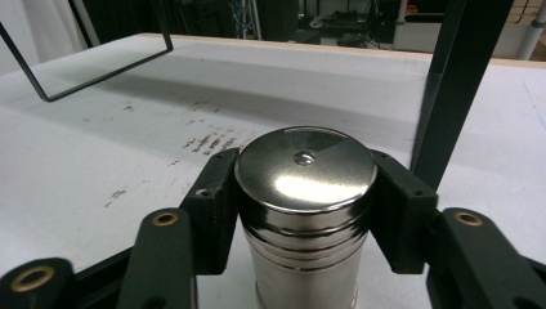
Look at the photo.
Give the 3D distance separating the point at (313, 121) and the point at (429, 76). 16.1 cm
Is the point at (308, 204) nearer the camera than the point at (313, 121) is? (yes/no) yes
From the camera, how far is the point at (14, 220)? 18.0 cm
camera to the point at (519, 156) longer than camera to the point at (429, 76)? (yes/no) no
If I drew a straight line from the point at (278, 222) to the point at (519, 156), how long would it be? 21.4 cm
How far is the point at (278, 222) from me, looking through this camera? 6.8 cm
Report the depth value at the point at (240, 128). 25.1 cm
